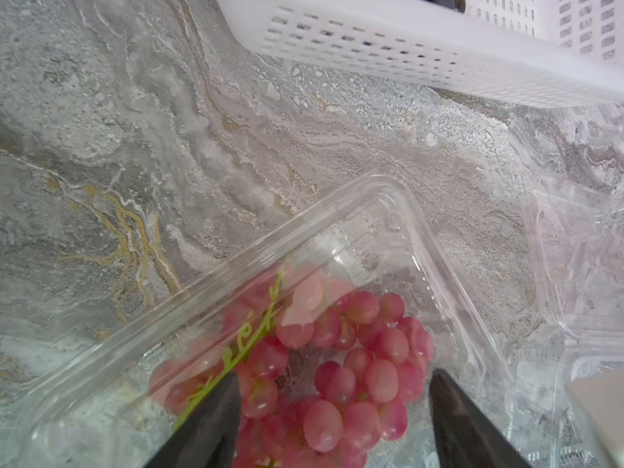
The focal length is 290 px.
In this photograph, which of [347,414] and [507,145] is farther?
[507,145]

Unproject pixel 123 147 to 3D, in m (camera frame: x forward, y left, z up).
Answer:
(0.162, 0.099, 0.043)

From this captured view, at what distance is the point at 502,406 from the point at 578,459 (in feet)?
0.410

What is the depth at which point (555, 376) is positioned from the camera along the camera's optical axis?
0.266 m

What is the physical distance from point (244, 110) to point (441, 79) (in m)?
0.132

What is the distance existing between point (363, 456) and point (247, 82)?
199mm

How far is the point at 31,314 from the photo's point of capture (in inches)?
6.08

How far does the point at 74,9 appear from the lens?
0.154 meters

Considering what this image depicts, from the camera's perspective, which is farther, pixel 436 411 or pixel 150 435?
pixel 150 435

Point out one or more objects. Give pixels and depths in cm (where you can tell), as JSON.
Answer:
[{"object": "clear container", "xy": [375, 217]}, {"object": "red grapes", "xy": [355, 381], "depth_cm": 14.9}, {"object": "basket wall", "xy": [373, 53], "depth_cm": 14.8}]

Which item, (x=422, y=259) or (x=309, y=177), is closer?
(x=309, y=177)

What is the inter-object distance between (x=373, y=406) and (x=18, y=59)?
0.764 ft

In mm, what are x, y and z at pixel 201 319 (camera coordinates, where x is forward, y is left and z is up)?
(176, 62, -45)

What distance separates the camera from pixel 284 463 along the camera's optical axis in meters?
0.132

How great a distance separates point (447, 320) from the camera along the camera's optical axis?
0.227 metres

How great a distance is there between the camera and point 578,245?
0.897 feet

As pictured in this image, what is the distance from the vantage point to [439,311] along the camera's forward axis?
0.736ft

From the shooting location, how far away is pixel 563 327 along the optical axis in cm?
26.8
